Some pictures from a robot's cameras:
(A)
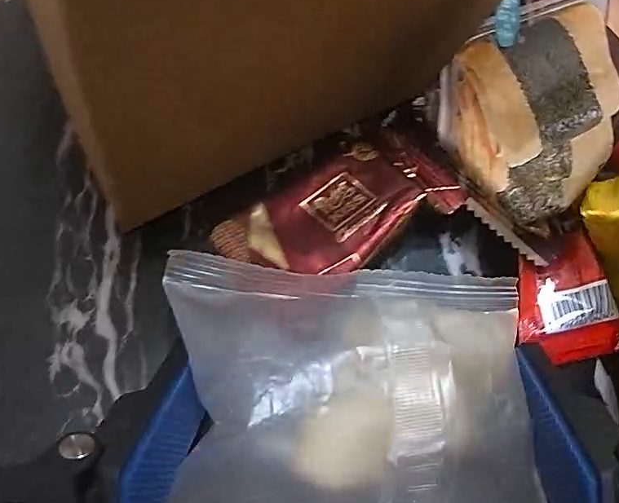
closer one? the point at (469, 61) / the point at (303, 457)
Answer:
the point at (303, 457)
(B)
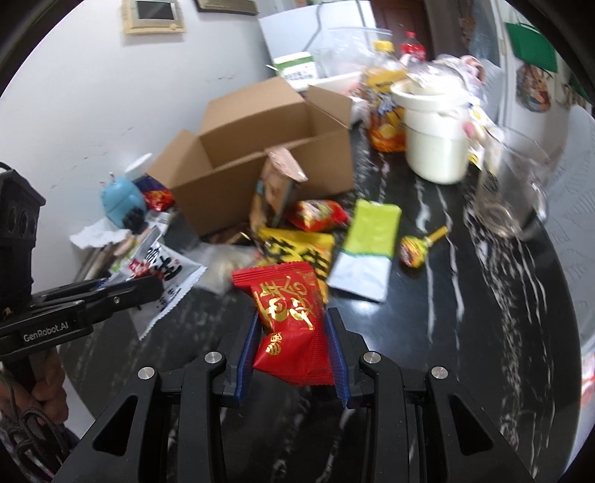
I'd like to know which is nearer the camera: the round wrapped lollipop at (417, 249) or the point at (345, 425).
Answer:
the point at (345, 425)
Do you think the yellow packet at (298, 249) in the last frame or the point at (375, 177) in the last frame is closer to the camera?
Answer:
the yellow packet at (298, 249) in the last frame
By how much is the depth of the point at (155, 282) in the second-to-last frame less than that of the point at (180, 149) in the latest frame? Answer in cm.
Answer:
18.5cm
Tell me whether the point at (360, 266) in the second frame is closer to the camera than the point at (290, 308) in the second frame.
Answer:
no
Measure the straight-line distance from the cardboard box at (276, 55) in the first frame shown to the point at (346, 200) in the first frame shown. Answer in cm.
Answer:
4.8cm
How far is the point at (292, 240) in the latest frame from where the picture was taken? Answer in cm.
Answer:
21.7cm
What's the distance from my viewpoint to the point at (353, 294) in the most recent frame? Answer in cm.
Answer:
19.7cm
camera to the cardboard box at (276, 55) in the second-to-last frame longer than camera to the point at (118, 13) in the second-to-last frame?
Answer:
yes
